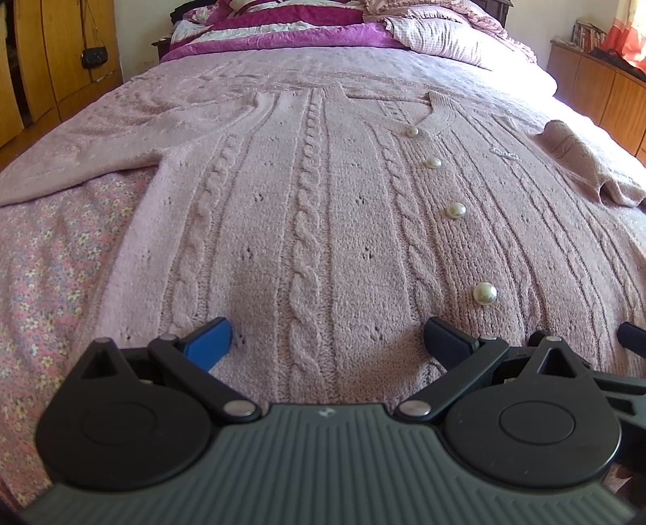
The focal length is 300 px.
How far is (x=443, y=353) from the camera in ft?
0.379

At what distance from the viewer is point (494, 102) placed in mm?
517

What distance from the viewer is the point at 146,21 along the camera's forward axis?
1.525 m

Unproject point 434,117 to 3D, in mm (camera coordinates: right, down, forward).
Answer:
(137, -168, 343)

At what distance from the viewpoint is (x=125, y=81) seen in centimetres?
186.4

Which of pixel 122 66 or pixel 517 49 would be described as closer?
pixel 517 49

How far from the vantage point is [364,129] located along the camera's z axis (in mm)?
303

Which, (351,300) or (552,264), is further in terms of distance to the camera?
(552,264)

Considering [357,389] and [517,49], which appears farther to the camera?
[517,49]

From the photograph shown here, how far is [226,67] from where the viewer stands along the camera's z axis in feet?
2.341

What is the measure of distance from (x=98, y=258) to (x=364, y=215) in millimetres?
187

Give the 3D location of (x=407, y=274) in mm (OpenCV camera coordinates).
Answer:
(45, 15, 165)

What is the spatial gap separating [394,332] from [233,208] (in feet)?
0.427

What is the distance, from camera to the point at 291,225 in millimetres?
187

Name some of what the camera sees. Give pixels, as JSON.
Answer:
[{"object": "pink cable-knit cardigan", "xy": [323, 210]}, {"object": "pink floral sheet", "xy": [49, 261]}]

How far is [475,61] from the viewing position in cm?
102.1

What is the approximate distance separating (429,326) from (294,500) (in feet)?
0.362

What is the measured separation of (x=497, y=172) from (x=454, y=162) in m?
0.048
